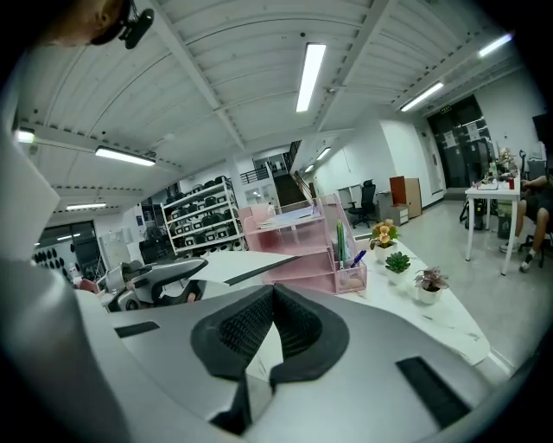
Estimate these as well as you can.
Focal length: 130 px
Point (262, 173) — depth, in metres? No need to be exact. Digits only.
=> 4.8
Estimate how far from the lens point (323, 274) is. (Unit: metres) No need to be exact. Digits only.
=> 0.3
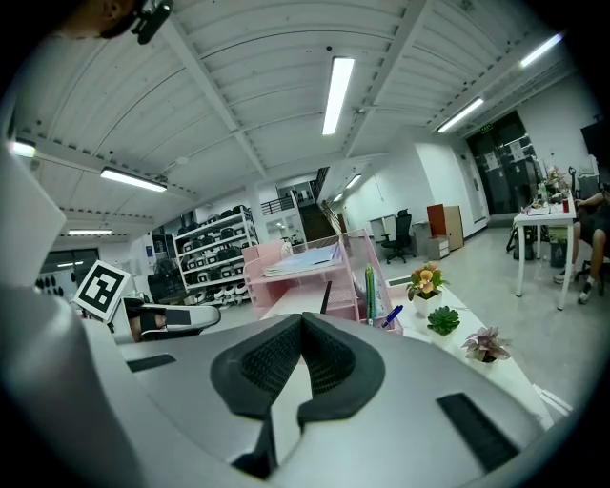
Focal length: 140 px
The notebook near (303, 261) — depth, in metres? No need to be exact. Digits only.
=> 0.4
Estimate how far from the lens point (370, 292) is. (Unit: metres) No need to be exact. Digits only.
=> 0.3
